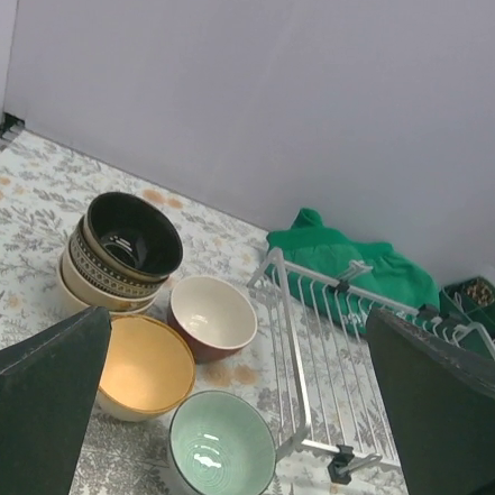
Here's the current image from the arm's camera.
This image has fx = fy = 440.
How much distance separates the camera from the tan bowl at x=149, y=373?
Answer: The z-distance from the camera to the tan bowl at x=149, y=373 is 0.486 m.
How much distance separates the camera from the green-checked bowl at x=221, y=447?
Answer: The z-distance from the camera to the green-checked bowl at x=221, y=447 is 0.461 m.
Is the green-checked bowl at x=221, y=447 to the gripper's left or to its right?
Answer: To line up with the green-checked bowl at x=221, y=447, the gripper must shift left.
So is the tan bowl at x=149, y=373 left of the fingers, or right of them?
Answer: For alignment with the tan bowl at x=149, y=373, the direction of travel is left.
